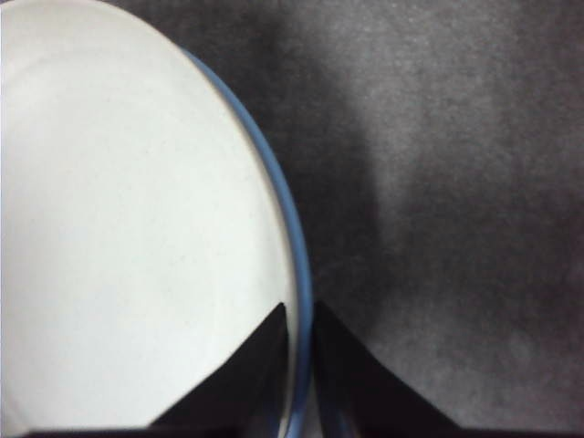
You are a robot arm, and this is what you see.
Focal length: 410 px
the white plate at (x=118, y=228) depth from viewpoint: 0.164m
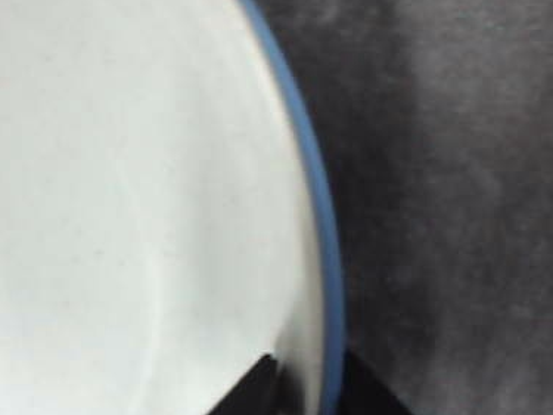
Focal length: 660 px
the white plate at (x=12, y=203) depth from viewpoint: 0.151m
